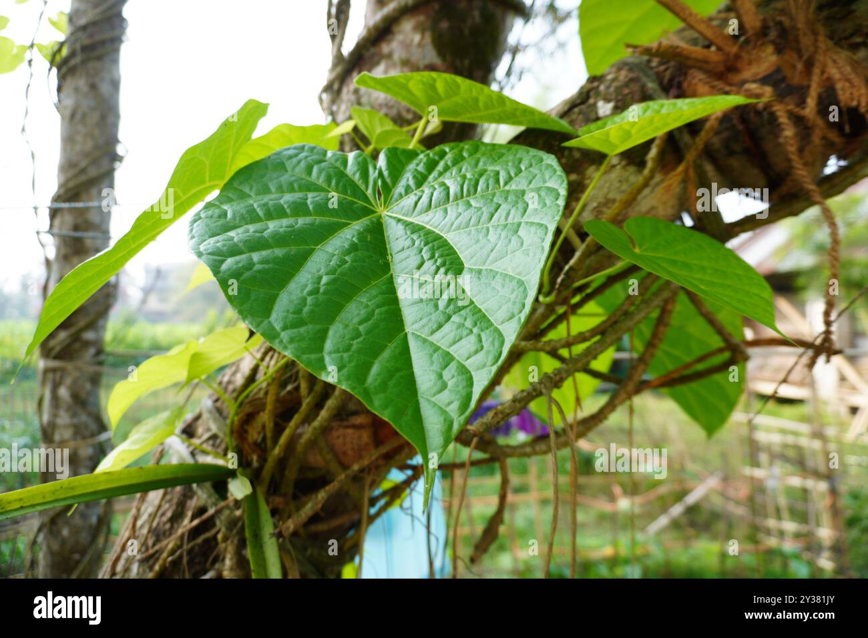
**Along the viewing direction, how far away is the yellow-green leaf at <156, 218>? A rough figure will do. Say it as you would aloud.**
Twenty-four centimetres.

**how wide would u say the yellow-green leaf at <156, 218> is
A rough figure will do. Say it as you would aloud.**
Ten centimetres.

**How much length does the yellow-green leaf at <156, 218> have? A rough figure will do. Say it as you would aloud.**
Fourteen centimetres.

